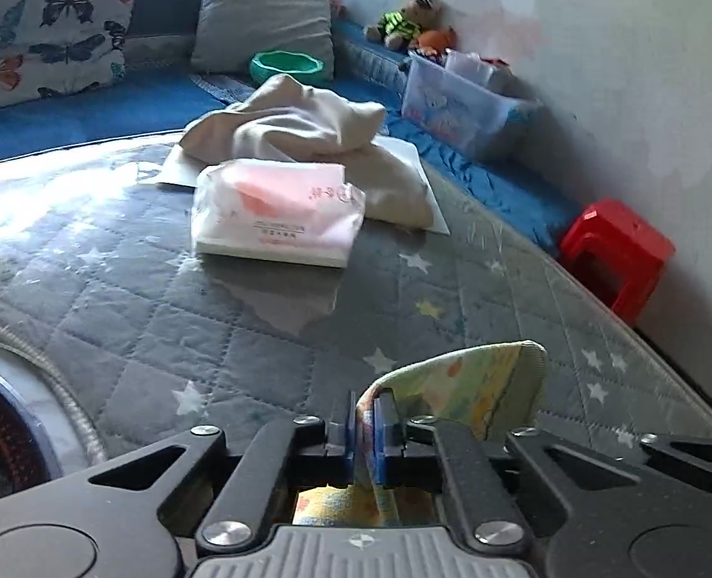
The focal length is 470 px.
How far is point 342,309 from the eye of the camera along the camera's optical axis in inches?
13.03

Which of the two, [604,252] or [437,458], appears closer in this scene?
[437,458]

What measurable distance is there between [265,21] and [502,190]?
1126mm

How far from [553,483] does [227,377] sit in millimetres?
219

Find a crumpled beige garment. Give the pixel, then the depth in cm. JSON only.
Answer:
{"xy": [299, 123], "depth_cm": 44.8}

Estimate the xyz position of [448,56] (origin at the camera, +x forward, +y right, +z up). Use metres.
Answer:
(1.420, 0.311, 0.789)

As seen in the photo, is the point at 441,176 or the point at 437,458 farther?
the point at 441,176

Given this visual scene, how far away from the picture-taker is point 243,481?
0.076 m

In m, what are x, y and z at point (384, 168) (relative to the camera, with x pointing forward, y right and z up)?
(0.456, 0.028, 0.121)

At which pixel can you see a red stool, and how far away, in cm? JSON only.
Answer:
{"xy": [615, 248], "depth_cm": 113.4}

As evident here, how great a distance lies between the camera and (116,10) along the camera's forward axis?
126.3cm

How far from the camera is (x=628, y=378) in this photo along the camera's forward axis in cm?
35.7

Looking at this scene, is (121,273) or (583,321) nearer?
(121,273)

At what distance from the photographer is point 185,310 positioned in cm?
28.9

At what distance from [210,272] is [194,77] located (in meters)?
1.510

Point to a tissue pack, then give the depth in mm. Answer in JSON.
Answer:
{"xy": [277, 216], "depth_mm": 325}

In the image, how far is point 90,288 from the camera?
10.99 inches

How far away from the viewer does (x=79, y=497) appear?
6.2 centimetres

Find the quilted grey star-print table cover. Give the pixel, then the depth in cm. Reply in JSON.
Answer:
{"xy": [123, 323], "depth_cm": 26.7}

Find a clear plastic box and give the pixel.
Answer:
[455, 104]

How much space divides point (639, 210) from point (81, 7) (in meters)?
1.996

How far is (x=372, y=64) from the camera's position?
1725mm
